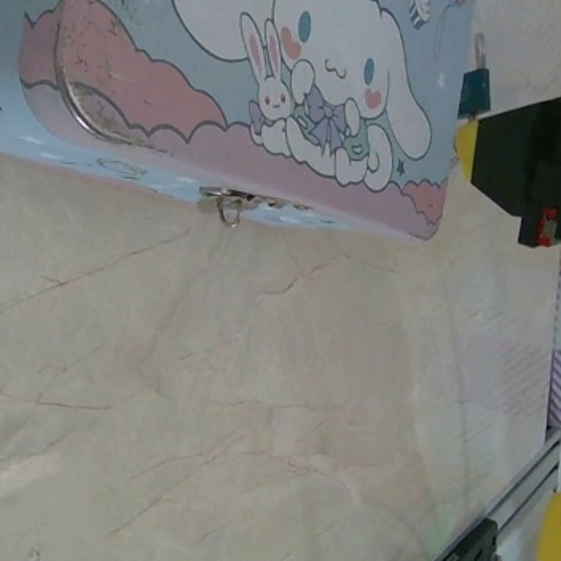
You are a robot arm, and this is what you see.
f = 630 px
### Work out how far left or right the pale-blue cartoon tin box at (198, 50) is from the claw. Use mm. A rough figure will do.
Around 5 mm left.

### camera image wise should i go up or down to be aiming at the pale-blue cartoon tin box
Camera frame says up.

